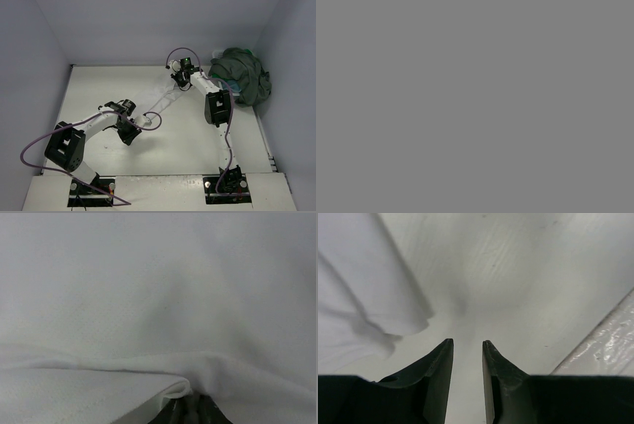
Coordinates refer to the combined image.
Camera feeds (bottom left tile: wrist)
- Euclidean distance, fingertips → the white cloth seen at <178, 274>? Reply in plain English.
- The gap is 2.5 in.
